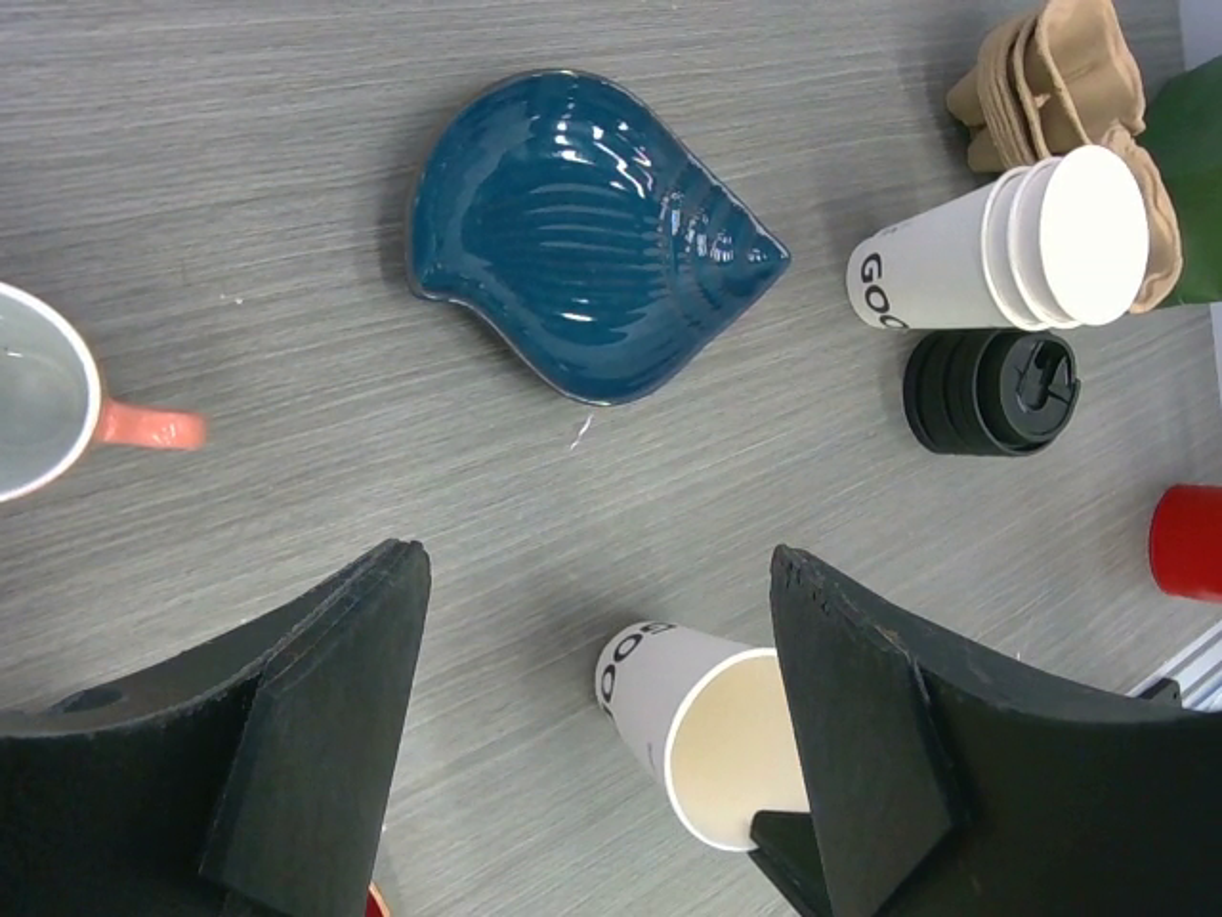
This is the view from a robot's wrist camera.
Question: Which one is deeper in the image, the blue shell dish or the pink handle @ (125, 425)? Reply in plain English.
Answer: The blue shell dish, it's more distant.

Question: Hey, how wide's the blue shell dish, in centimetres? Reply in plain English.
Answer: Approximately 16.2 centimetres.

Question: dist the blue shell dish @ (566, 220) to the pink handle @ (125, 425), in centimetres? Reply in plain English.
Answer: 22.1 centimetres

